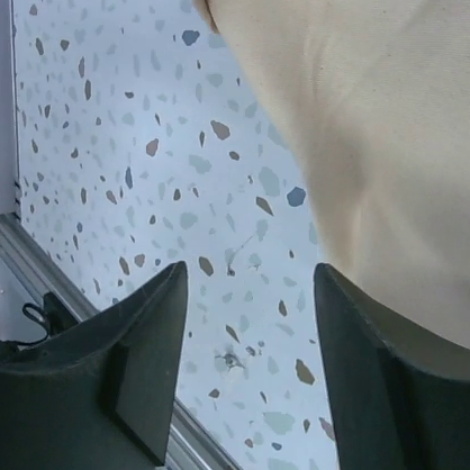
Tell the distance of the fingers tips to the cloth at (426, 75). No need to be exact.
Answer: 0.09m
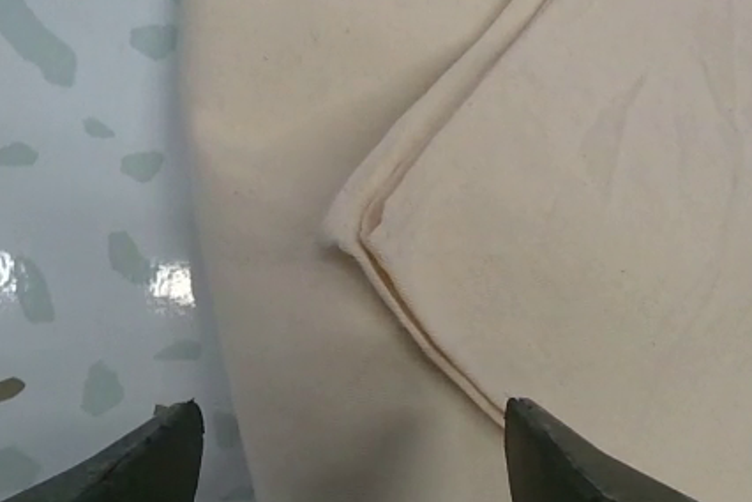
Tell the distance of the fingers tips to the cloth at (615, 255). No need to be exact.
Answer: 0.11m
